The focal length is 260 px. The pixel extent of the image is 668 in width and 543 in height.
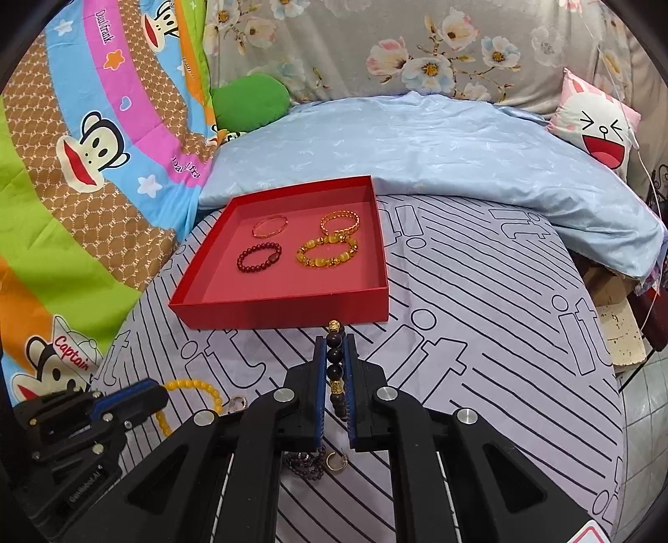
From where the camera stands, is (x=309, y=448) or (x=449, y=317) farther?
(x=449, y=317)

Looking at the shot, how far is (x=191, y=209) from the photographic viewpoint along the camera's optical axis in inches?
18.64

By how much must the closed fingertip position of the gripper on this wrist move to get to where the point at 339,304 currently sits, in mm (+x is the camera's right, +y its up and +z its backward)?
(2, 16, -100)

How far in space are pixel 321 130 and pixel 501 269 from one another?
619mm

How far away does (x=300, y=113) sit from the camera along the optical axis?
872 mm

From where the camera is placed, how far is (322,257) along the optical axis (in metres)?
0.332

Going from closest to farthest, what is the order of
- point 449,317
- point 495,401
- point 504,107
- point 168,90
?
1. point 495,401
2. point 449,317
3. point 168,90
4. point 504,107

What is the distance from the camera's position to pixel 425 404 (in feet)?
0.615

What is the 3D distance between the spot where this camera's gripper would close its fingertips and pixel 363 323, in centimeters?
12.8

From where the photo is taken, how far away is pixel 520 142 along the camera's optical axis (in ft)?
1.637

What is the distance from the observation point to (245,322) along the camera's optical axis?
25.9cm

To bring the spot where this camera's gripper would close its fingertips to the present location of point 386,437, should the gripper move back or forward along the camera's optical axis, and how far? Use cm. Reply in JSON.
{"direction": "back", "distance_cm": 6.4}

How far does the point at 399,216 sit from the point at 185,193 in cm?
47.7

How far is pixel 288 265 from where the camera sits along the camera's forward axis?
0.333 meters

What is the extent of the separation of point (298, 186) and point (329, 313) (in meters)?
0.244

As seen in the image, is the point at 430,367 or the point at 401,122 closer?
the point at 430,367

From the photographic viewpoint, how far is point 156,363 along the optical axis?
25.6 cm

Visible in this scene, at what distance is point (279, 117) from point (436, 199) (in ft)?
2.791

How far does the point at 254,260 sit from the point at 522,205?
17.63 inches

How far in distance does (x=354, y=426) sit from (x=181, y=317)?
26.7 cm

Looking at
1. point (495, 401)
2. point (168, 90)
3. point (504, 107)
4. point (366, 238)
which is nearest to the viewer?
point (495, 401)

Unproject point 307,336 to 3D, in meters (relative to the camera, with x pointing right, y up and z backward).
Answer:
(-0.028, -0.055, -0.254)

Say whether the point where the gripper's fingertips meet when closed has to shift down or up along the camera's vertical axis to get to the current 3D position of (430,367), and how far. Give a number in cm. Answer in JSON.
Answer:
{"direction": "down", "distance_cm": 4.0}

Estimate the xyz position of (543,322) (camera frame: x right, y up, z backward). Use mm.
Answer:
(221, -44, -207)

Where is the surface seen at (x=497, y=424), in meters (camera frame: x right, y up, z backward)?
(0.134, -0.119, -0.159)

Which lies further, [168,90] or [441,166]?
[168,90]

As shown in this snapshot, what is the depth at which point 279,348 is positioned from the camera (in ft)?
0.821
